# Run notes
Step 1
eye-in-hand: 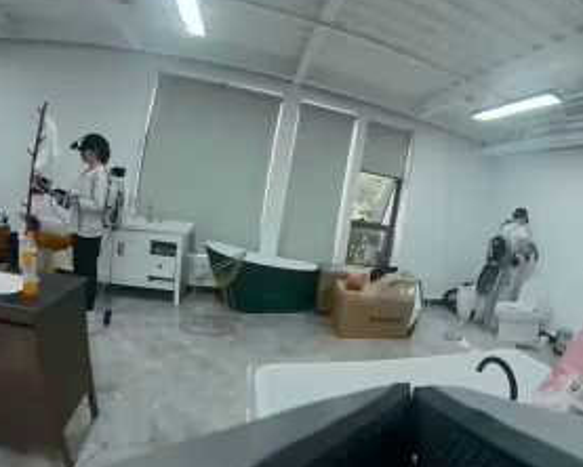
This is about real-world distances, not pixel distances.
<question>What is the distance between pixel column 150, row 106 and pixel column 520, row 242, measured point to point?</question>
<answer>It's about 497 cm.</answer>
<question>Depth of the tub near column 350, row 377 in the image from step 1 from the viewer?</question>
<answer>134 cm from the camera.</answer>
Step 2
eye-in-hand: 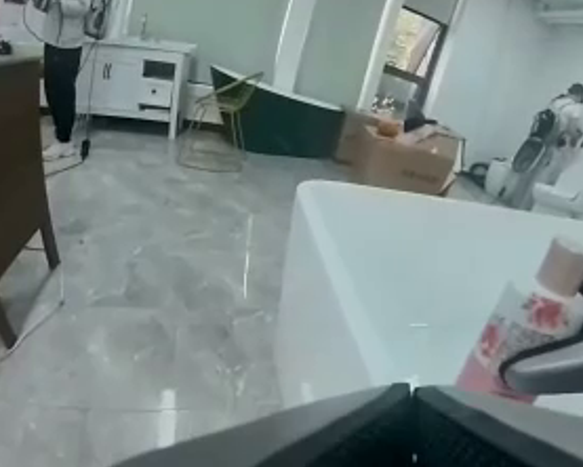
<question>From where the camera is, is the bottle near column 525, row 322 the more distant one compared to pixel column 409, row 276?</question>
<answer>no</answer>
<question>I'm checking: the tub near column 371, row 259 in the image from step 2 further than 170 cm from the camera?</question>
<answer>no</answer>
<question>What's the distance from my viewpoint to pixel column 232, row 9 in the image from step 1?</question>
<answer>272 cm or so.</answer>
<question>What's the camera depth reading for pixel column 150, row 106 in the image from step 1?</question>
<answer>About 379 cm.</answer>
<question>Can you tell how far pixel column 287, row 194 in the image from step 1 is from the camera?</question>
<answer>The depth is 420 cm.</answer>
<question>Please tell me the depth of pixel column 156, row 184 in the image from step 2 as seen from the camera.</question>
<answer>I'd estimate 209 cm.</answer>
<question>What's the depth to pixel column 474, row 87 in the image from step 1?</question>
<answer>Roughly 276 cm.</answer>
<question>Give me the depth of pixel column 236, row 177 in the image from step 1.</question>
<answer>Roughly 413 cm from the viewpoint.</answer>
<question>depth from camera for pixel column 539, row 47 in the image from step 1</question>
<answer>Its depth is about 185 cm.</answer>
